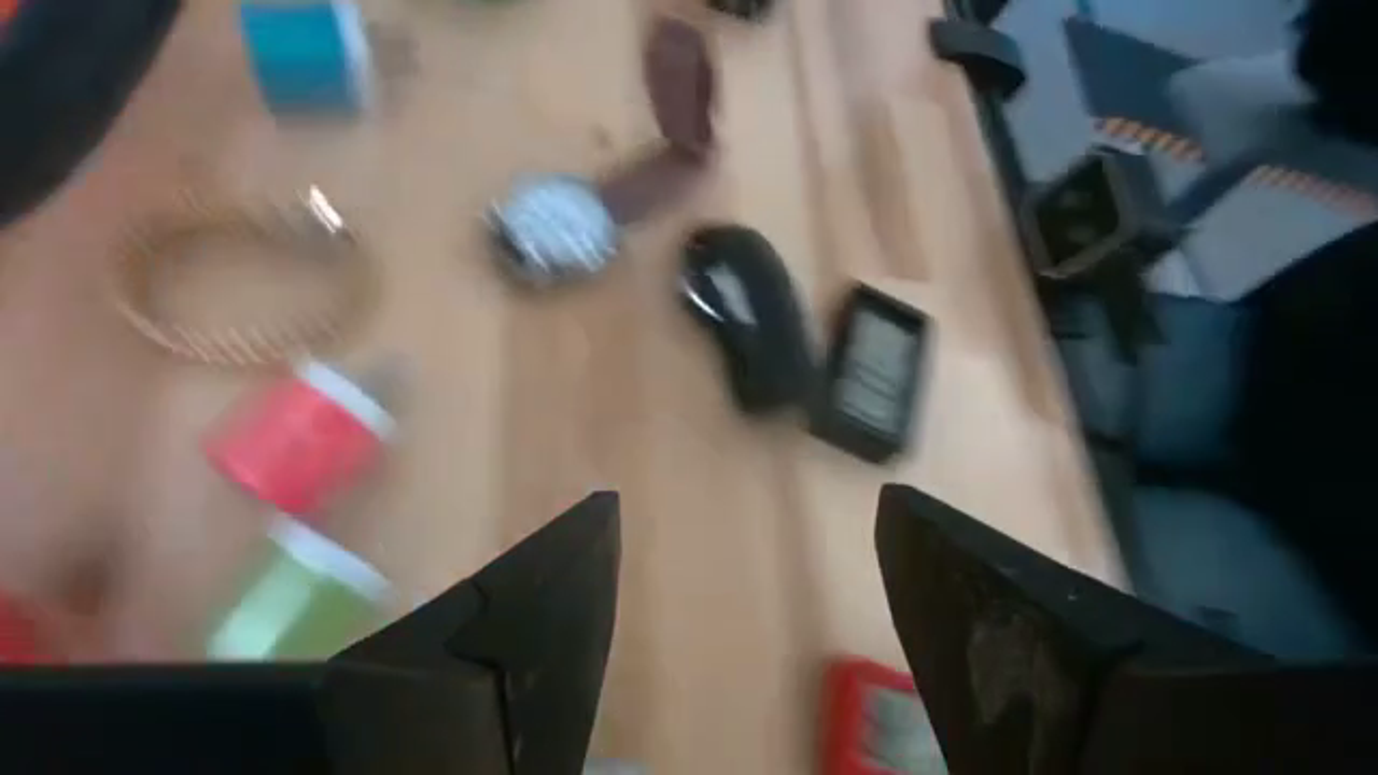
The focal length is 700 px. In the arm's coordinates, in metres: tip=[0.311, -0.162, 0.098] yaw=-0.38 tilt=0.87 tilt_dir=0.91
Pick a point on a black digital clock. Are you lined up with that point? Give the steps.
Black digital clock: pixel (873, 377)
Where the gripper would land if it went straight down: (613, 624)
Error right in the image: about 0.088 m
Error up in the image: about 0.088 m
Image right, in the arm's axes = (cos(yaw), sin(yaw)) = (cos(-0.38), sin(-0.38)) = (0.929, -0.371)
Image up, in the arm's axes = (-sin(yaw), cos(yaw)) = (0.371, 0.929)
Move = error right * image right + error up * image up = 0.088 * (0.929, -0.371) + 0.088 * (0.371, 0.929) = (0.114, 0.049) m
New position = tip + move = (0.311, -0.162) + (0.114, 0.049) = (0.425, -0.113) m
Distance to move = sqrt(0.114^2 + 0.049^2) = 0.124 m
Lined up (within 0.02 m)? 0.124 >= 0.02, so no
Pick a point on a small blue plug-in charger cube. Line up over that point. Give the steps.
Small blue plug-in charger cube: pixel (304, 35)
Where the gripper would land if it went straight down: (613, 624)
Error right in the image: about -0.115 m
Error up in the image: about 0.167 m
Image right, in the arm's axes = (cos(yaw), sin(yaw)) = (cos(-0.38), sin(-0.38)) = (0.929, -0.371)
Image up, in the arm's axes = (-sin(yaw), cos(yaw)) = (0.371, 0.929)
Move = error right * image right + error up * image up = -0.115 * (0.929, -0.371) + 0.167 * (0.371, 0.929) = (-0.045, 0.198) m
New position = tip + move = (0.311, -0.162) + (-0.045, 0.198) = (0.266, 0.036) m
Distance to move = sqrt((-0.045)^2 + 0.198^2) = 0.203 m
Lined up already (within 0.02 m)? 0.203 >= 0.02, so no
